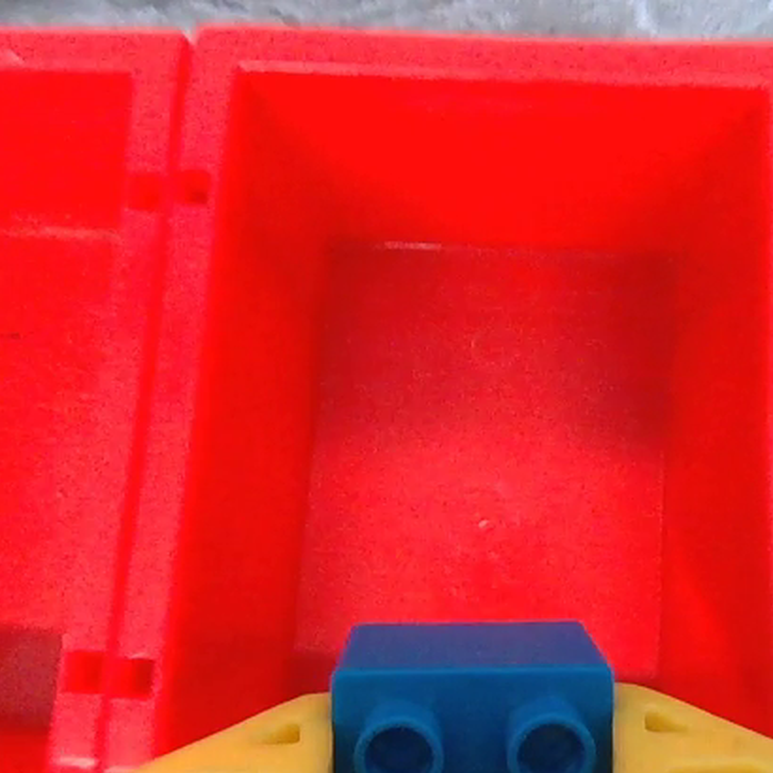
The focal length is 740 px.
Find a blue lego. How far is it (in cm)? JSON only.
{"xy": [472, 745], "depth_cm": 7.6}
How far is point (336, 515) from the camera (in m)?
0.203
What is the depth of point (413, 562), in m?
0.200
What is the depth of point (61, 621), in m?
0.204
